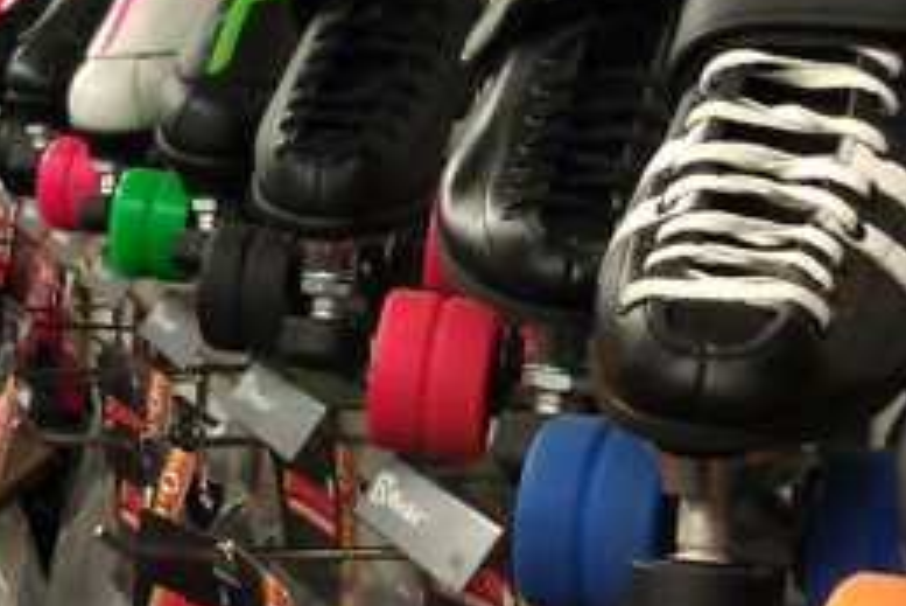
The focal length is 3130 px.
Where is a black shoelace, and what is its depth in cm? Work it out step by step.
Pixel: (585, 141)
Edge pixels: (536, 211), (634, 29)
Size in the image = sqrt((634 - 536)^2 + (211 - 29)^2) = 207 px
True size ≈ 7.3 cm
Distance from the camera = focal length * true size / size in the image = 3130 * 7.3 / 207 = 110.4 cm
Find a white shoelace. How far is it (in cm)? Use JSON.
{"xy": [781, 176], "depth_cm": 94.9}
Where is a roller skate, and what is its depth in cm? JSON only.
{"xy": [767, 257], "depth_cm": 92.9}
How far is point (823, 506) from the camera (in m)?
1.011
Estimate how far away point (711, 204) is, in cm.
95.5
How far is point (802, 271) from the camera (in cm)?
92.9
